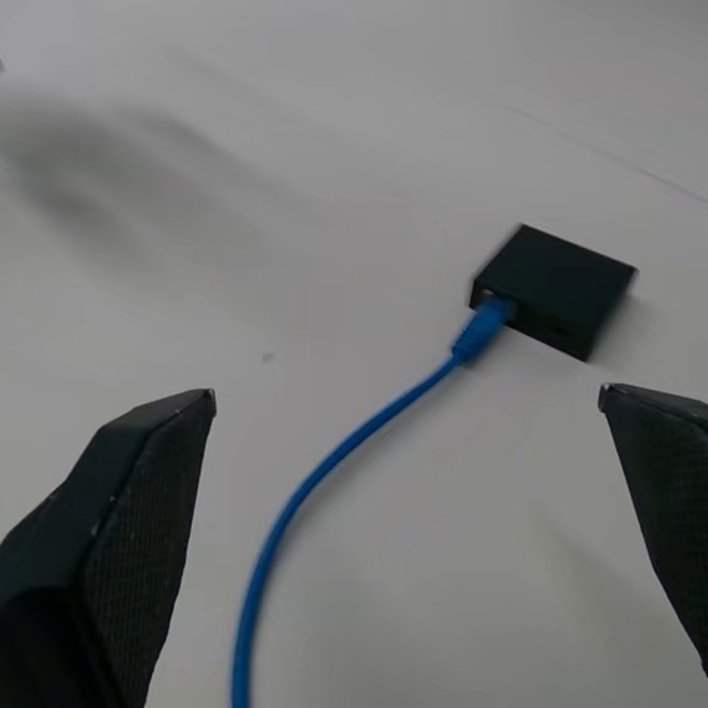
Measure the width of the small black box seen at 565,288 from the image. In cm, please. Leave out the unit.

4.8

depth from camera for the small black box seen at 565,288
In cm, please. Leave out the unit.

21.6

